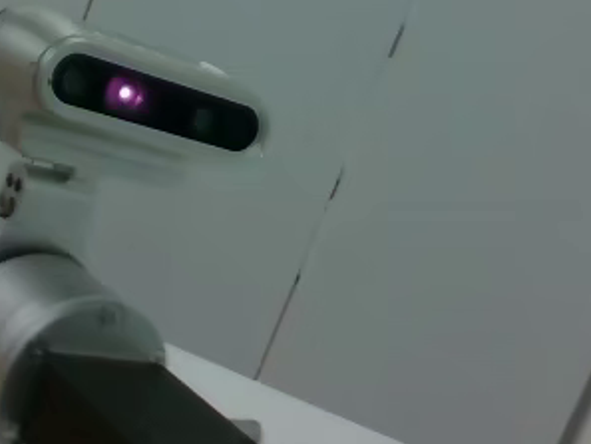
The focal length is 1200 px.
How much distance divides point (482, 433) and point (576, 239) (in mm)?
285

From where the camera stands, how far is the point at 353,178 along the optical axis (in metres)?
1.531

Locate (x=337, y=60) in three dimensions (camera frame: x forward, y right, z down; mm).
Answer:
(1490, 52, -201)

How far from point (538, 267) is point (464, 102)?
0.731 feet

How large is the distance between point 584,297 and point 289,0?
51.2cm

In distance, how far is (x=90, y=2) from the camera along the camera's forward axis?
155.8 cm

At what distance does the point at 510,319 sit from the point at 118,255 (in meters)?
0.528

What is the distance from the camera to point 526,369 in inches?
60.48

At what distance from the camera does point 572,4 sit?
4.612 ft

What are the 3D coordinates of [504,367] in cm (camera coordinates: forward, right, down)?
(154.3, 26.3, 18.2)

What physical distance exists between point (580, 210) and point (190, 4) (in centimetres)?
54.6

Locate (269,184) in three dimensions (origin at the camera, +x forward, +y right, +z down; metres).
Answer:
(1.565, -0.034, -0.049)

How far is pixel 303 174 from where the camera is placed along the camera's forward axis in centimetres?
154.9

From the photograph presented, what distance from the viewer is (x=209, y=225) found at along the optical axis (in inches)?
63.05

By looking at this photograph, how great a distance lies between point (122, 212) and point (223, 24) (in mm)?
299

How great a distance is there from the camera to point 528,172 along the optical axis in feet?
4.806

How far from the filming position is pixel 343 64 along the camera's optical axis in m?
1.489

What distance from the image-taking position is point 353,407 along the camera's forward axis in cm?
161.0
